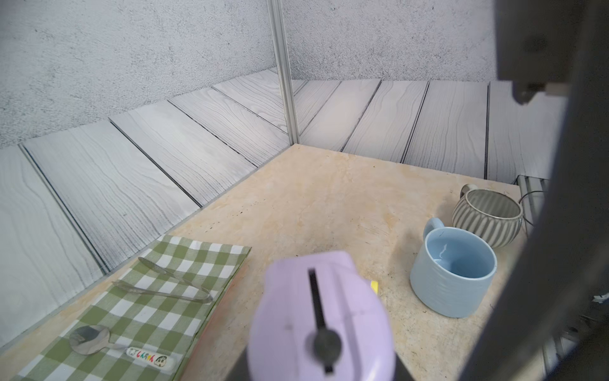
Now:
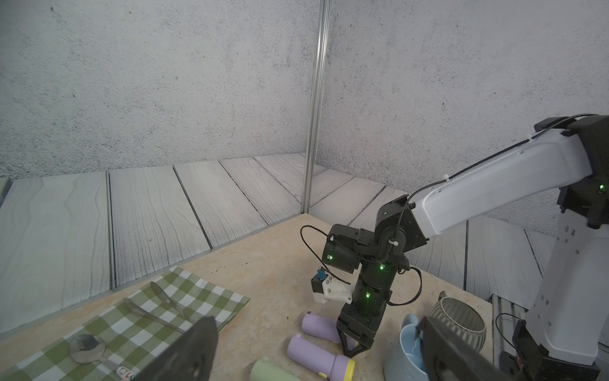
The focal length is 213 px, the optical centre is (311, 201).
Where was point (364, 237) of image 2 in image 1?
moved
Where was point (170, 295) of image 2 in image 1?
[165, 265]
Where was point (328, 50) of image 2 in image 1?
out of view
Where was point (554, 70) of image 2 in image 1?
out of view
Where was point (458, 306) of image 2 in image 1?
[485, 196]
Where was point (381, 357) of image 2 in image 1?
[405, 270]
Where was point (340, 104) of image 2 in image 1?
out of view
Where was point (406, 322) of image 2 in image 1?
[429, 228]
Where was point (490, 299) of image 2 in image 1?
[516, 181]
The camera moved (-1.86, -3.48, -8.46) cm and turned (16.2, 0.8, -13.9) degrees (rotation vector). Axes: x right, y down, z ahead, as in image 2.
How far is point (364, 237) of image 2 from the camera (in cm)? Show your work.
Match in image 1: it moved, so can't triangulate
Estimated depth ≈ 35.3 cm
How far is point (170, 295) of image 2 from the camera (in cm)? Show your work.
Match in image 1: (165, 265)
Lens distortion: small, but non-square pixels can throw off triangulation
Estimated depth ≈ 45.4 cm
